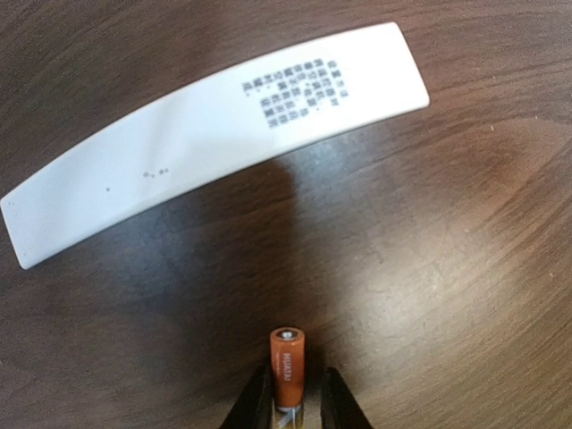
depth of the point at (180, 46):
7.4cm
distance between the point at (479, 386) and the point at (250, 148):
13.3cm
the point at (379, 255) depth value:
8.8cm
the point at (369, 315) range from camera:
9.1cm
